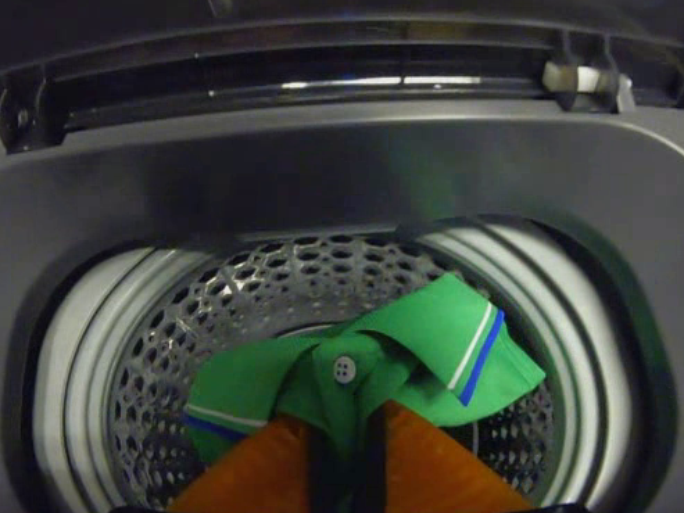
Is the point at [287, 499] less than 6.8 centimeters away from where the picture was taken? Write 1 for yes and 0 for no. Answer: 0
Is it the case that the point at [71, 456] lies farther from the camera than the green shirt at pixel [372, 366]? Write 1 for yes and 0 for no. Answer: 1
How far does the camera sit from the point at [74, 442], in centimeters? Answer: That's 17.8 centimeters.
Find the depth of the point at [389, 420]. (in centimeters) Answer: 12.8 centimeters, roughly.
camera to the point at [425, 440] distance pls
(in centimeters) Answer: About 11.6 centimeters from the camera.
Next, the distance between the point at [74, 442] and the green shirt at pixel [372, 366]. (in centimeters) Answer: I'd say 15.9 centimeters.
